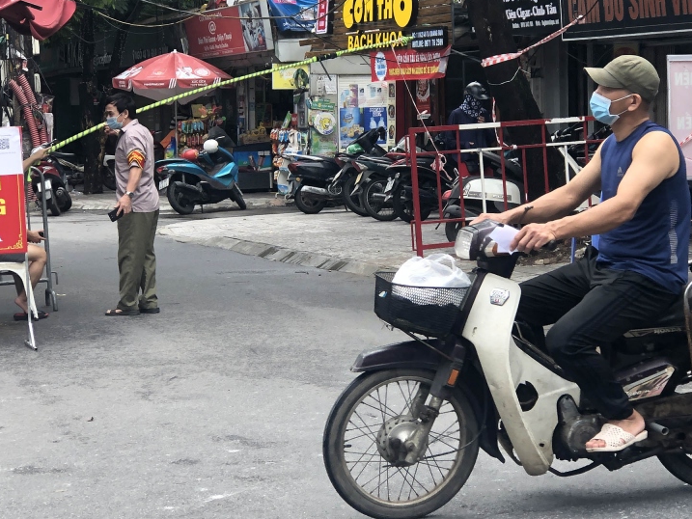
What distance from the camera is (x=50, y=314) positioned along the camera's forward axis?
11055 millimetres

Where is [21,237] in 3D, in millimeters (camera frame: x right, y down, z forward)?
(-2494, -171, 9806)

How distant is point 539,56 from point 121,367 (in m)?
13.0

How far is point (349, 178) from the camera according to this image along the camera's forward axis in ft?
64.8

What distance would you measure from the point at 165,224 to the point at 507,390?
15.9 m

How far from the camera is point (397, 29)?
17199 mm

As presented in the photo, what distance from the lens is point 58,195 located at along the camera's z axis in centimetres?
2308

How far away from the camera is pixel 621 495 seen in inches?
211

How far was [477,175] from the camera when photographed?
15.6 m

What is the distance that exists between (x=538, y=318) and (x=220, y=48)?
23563 mm

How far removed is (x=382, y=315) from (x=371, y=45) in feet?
43.5

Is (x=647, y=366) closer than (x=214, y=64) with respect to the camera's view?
Yes

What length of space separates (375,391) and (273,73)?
19982mm

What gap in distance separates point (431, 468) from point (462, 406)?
355 mm

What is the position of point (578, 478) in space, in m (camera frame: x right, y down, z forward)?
(1.05, 1.00, 5.68)

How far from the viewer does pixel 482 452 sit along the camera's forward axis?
616cm

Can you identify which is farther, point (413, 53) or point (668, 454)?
point (413, 53)

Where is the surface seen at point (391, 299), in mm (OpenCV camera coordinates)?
(177, 155, 4882)

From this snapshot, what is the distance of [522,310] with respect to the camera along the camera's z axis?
5093 mm

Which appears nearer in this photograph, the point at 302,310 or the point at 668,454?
the point at 668,454

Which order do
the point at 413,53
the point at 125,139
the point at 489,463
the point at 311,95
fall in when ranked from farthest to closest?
1. the point at 311,95
2. the point at 413,53
3. the point at 125,139
4. the point at 489,463

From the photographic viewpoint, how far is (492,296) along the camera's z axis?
4.90 meters

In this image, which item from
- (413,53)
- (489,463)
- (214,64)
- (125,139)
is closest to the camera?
(489,463)
